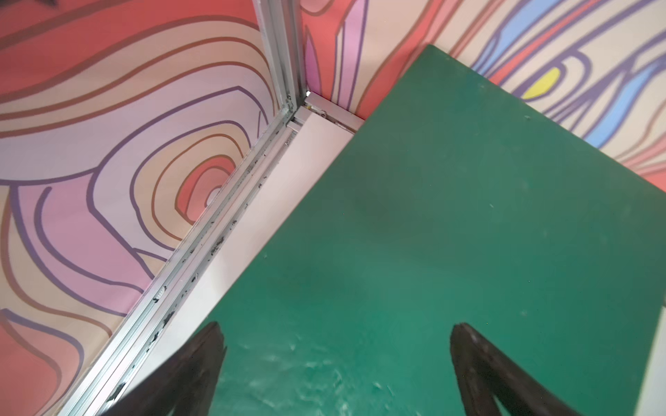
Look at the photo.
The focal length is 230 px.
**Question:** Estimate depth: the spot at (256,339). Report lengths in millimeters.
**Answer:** 148 millimeters

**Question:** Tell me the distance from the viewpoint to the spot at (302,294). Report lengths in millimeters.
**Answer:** 156 millimeters

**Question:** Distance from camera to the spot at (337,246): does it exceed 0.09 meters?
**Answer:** Yes

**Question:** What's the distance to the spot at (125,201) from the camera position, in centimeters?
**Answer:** 22.1 centimeters

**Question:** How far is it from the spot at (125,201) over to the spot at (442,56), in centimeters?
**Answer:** 32.9 centimeters

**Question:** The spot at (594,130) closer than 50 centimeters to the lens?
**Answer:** Yes

